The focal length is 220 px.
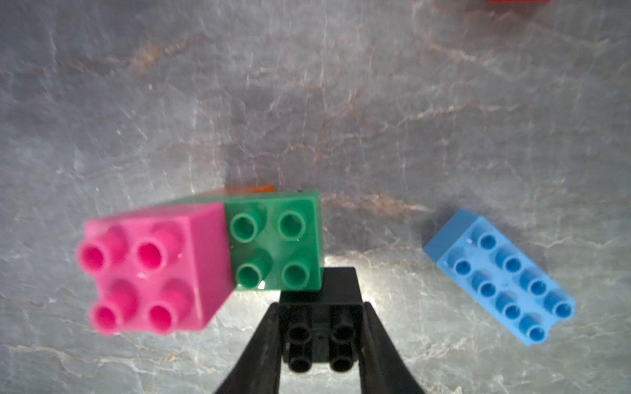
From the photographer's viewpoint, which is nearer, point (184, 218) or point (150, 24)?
point (184, 218)

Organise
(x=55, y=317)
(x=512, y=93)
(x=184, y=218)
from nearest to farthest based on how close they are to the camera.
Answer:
(x=184, y=218)
(x=512, y=93)
(x=55, y=317)

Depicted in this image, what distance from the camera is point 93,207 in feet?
0.48

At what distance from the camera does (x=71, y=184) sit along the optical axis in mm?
145

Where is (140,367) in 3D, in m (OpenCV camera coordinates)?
(-0.128, 0.118, 0.159)

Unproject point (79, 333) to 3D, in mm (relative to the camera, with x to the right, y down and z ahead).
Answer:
(-172, 96, 160)

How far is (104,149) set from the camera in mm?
140

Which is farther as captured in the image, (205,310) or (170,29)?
(170,29)

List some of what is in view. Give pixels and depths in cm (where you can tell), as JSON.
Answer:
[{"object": "black brick", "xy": [319, 338], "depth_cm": 8.5}, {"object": "green brick", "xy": [274, 245], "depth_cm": 8.1}, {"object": "orange brick", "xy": [256, 189]}, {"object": "pink brick", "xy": [150, 266]}]

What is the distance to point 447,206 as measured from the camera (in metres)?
0.13

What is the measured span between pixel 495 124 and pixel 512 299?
3.32 inches

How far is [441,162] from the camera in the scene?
124mm

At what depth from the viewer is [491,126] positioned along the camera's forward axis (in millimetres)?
120

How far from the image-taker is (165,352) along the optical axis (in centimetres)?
15.6

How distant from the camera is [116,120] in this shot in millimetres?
137

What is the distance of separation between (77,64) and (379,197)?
19.7 centimetres

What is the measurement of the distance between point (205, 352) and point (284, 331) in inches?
4.28

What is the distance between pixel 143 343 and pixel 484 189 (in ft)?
0.79
